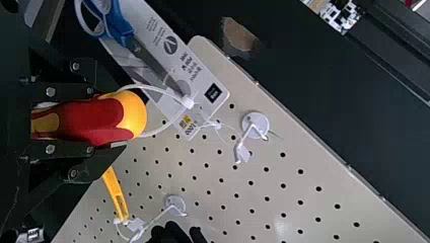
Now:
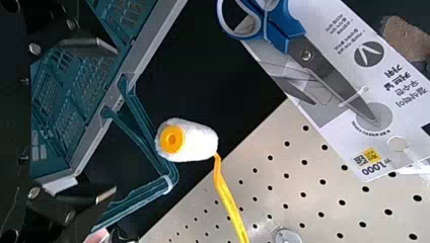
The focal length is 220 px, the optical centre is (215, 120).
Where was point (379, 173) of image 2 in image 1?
[194, 132]
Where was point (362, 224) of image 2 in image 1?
[222, 181]
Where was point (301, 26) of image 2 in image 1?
[130, 26]
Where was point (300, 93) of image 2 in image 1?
[140, 78]
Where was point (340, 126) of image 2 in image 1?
[166, 100]
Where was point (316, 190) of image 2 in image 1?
[189, 160]
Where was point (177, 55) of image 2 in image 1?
[74, 52]
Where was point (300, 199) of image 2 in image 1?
[179, 169]
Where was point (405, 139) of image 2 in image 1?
[199, 104]
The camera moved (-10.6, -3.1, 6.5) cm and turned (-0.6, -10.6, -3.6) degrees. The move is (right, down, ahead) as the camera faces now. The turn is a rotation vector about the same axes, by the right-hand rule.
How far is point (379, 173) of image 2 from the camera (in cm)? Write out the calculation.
In image 1: (194, 132)
Lens distortion: small
Without the rotation = (194, 132) rotated by (0.6, 10.6, 3.6) degrees = (234, 130)
Shift in x = 234 - 379 = -145 px
Pixels from centre = 234 - 215 = 19 px
Depth = (focal length × move right - pixels from centre × move ahead) / shift = (220 × (-10.6) - 19 × 6.5) / (-145) = (-2332 - 123.5) / (-145) = -2455.5 / (-145) = 16.9 cm
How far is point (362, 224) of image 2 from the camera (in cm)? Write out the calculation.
In image 1: (222, 181)
Lens distortion: small
Without the rotation = (222, 181) rotated by (0.6, 10.6, 3.6) degrees = (259, 181)
Shift in x = 259 - 362 = -103 px
Pixels from centre = 259 - 215 = 44 px
Depth = (focal length × move right - pixels from centre × move ahead) / shift = (220 × (-10.6) - 44 × 6.5) / (-103) = (-2332 - 286) / (-103) = -2618 / (-103) = 25.4 cm
